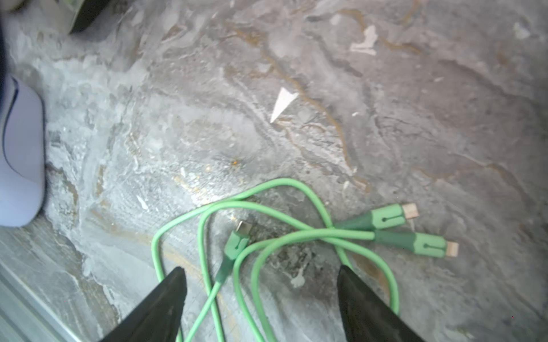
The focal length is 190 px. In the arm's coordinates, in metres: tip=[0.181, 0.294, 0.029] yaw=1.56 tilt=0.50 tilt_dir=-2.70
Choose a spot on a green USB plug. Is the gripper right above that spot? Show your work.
Green USB plug: at (238, 239)
Where the gripper would land: (272, 258)
Gap right in the picture: about -0.019 m
Gap up in the picture: about 0.012 m
Picture right, in the arm's axes = (cos(yaw), sin(yaw)) = (cos(1.56), sin(1.56)) = (0.011, 1.000)
Picture up, in the arm's axes = (-sin(yaw), cos(yaw)) = (-1.000, 0.011)
Move = gap right * picture right + gap up * picture up = -0.019 * (0.011, 1.000) + 0.012 * (-1.000, 0.011) = (-0.012, -0.019) m
Target = tip + move = (0.181, 0.294) + (-0.012, -0.019) = (0.169, 0.275) m
Length of the move = sqrt((-0.012)^2 + (-0.019)^2) = 0.022 m
Lined up (within 0.02 m)? 0.022 >= 0.02, so no
